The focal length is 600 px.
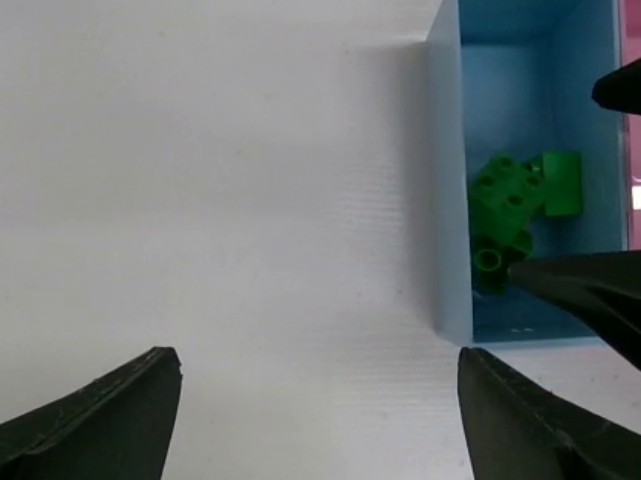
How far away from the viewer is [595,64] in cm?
28.6

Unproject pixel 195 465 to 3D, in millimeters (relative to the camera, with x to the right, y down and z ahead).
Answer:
(-69, 123, 319)

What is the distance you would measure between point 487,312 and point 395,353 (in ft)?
0.184

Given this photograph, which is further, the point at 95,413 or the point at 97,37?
the point at 97,37

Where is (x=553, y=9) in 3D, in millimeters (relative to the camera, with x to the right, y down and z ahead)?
(116, -114, 304)

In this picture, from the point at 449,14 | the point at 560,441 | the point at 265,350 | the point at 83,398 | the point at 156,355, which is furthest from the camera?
the point at 265,350

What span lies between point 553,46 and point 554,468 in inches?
11.78

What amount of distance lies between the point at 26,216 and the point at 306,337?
165 mm

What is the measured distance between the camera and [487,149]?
0.333 m

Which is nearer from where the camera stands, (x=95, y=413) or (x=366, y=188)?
(x=95, y=413)

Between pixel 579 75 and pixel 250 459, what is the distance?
10.35 inches

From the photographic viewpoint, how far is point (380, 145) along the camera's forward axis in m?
0.335

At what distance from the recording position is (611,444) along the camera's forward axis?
0.264 feet

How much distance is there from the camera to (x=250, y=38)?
1.112 feet

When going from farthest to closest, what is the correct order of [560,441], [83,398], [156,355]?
1. [156,355]
2. [83,398]
3. [560,441]

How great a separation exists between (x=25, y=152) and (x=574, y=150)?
291 millimetres

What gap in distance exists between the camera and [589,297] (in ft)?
0.657

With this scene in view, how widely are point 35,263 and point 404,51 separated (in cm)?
23.3

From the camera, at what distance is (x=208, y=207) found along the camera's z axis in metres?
0.331

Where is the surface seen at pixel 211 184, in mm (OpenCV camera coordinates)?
(-59, -30, 332)

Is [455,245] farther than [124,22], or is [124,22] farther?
[124,22]

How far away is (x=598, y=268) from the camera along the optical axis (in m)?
0.187

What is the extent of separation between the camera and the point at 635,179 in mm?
334
